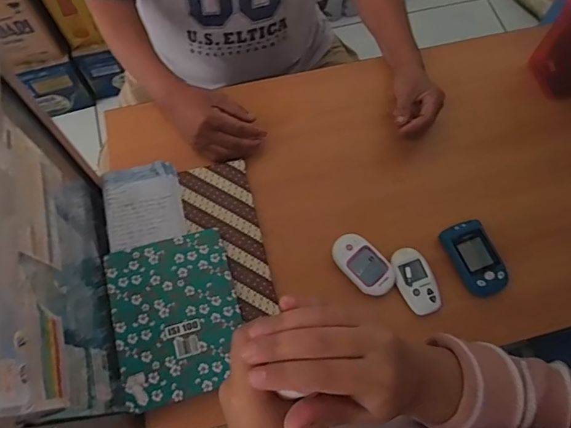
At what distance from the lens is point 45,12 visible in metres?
1.233

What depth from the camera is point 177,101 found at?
66.2cm

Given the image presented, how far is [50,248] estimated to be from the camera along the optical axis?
44.4 cm

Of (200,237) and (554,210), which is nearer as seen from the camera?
(200,237)

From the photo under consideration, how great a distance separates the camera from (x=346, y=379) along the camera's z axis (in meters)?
0.257

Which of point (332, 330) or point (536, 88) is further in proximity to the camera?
point (536, 88)

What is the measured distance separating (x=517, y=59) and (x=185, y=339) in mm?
704

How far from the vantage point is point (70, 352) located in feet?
1.436

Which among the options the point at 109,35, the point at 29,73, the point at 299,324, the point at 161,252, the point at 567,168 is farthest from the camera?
the point at 29,73

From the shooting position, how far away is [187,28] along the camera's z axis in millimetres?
802

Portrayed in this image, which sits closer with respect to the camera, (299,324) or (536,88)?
(299,324)

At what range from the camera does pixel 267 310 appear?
605 millimetres

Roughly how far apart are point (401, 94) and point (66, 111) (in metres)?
1.259

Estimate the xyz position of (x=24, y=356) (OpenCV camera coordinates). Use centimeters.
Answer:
(-16.3, 8.9, 28.1)

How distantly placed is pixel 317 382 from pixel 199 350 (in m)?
0.342

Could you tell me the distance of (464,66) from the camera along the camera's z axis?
789 millimetres

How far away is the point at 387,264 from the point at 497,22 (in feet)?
5.256

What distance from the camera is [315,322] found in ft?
0.889

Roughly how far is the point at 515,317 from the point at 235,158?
19.26 inches

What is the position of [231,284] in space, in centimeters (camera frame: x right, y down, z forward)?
(-7.2, 9.4, 59.9)

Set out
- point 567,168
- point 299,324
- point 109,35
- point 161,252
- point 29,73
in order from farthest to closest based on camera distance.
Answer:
point 29,73 → point 567,168 → point 109,35 → point 161,252 → point 299,324

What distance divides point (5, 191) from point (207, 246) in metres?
0.320

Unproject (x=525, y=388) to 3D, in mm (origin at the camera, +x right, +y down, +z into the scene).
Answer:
(187, 137, 351)
